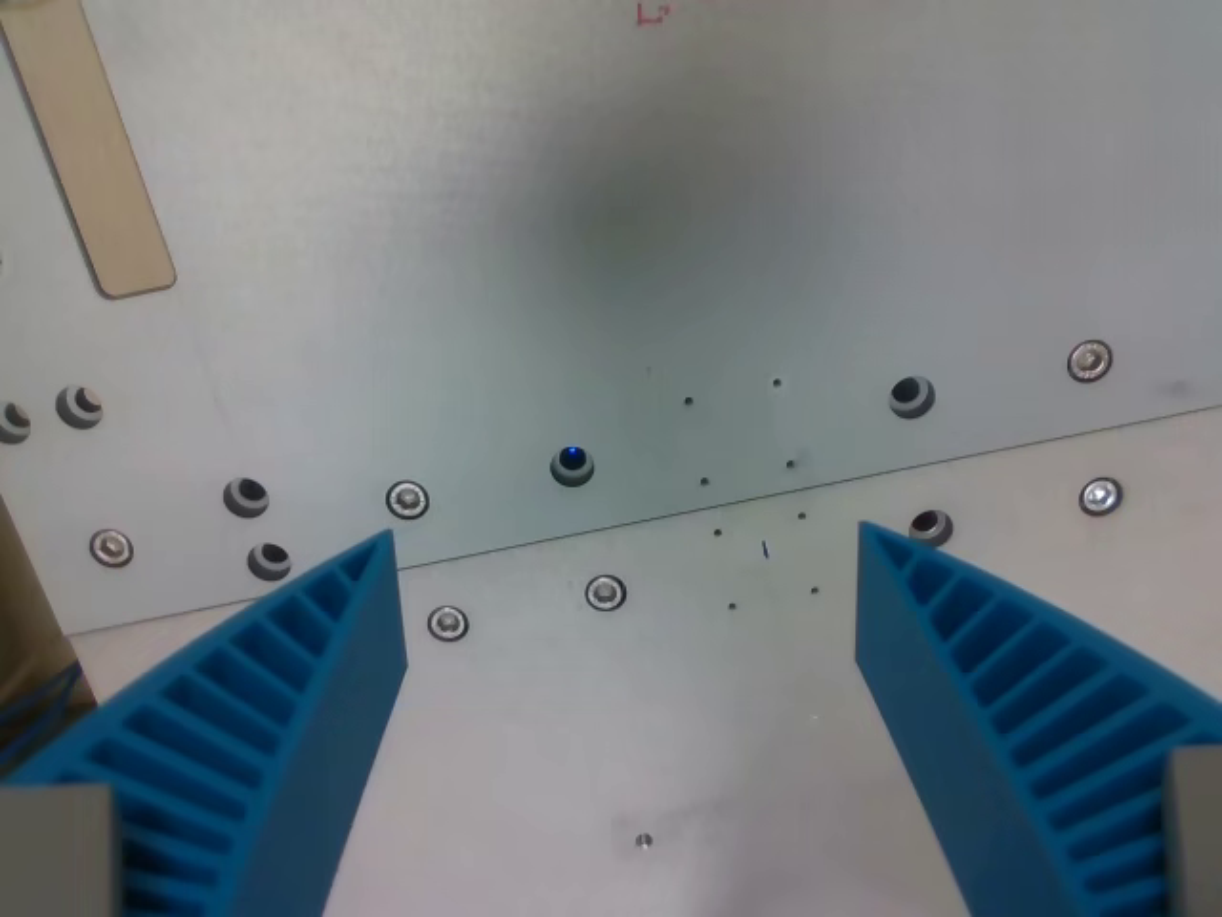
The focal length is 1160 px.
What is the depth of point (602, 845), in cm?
54.3
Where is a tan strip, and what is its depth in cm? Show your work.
Pixel: (92, 144)
Endpoints: (50, 157), (125, 131)
Span in pixels = sqrt((125 - 50)^2 + (157 - 131)^2) = 79 px
Actual span ≈ 3.0 cm
Distance = focal length * actual span / span in pixels = 1160 * 3.0 / 79 = 44.1 cm
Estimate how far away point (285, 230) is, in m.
0.43
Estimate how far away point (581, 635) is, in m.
0.50
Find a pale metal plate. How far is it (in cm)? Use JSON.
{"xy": [631, 230], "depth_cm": 43.7}
